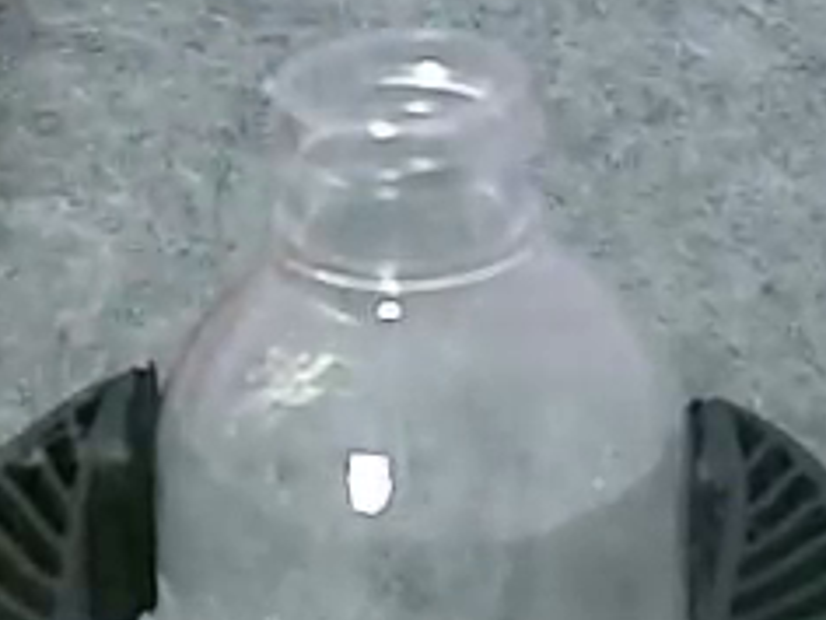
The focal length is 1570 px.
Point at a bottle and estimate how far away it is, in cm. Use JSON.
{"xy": [425, 429], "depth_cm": 12.8}
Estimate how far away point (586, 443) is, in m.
0.129
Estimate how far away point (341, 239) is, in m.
0.134
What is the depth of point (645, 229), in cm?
27.2
